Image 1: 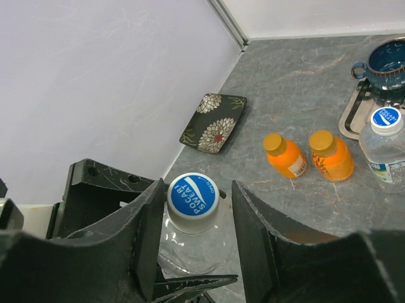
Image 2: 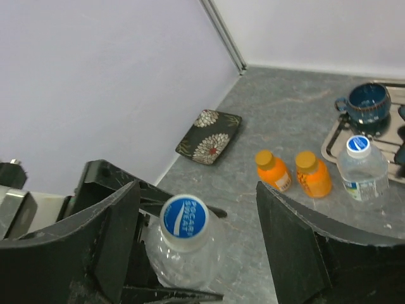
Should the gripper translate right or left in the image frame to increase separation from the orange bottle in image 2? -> left
